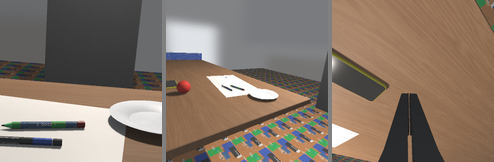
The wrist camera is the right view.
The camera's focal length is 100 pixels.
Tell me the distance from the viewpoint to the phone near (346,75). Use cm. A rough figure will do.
23 cm
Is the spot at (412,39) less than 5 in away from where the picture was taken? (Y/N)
N
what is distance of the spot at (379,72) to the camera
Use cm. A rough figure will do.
24 cm
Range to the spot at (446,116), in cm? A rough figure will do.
36 cm
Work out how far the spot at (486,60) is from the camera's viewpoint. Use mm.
228 mm
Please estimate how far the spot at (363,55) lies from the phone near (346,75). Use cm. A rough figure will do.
7 cm
